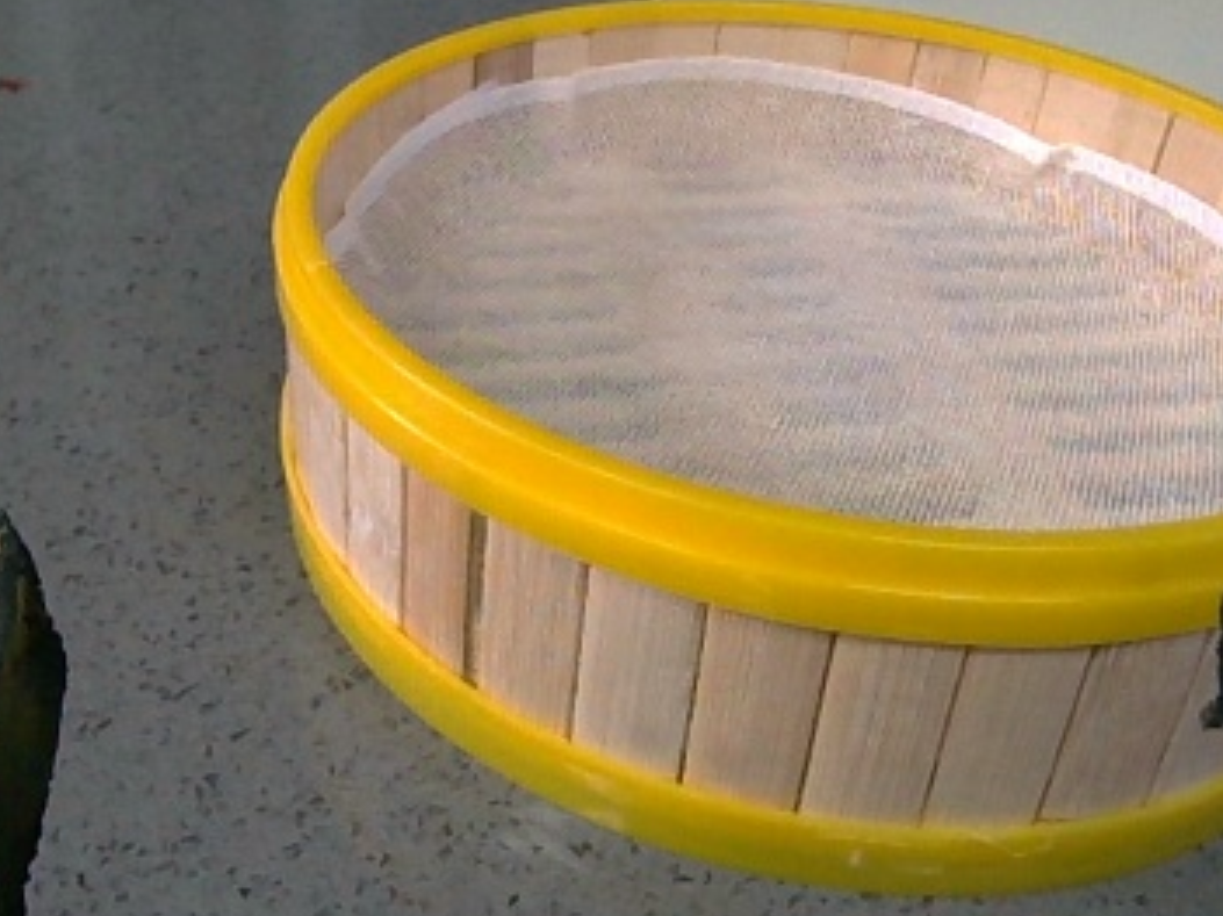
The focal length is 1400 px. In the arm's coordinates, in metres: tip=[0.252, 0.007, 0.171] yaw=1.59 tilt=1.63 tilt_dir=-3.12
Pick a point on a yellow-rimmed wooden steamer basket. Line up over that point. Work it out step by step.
Yellow-rimmed wooden steamer basket: at (771, 684)
Spot straight below the gripper: below the picture
Error right in the picture ≈ 0.029 m
Error up in the picture ≈ 0.068 m
Picture right, in the arm's axes = (cos(yaw), sin(yaw)) = (cos(1.59), sin(1.59)) = (-0.019, 1.000)
Picture up, in the arm's axes = (-sin(yaw), cos(yaw)) = (-1.000, -0.019)
Move = error right × picture right + error up × picture up = 0.029 × (-0.019, 1.000) + 0.068 × (-1.000, -0.019) = (-0.069, 0.028) m
New position = tip + move = (0.252, 0.007) + (-0.069, 0.028) = (0.183, 0.035) m
Distance to move = √((-0.069)² + 0.028²) = 0.074 m
Lined up before moving (within 0.02 m)? 0.074 ≥ 0.02, so no
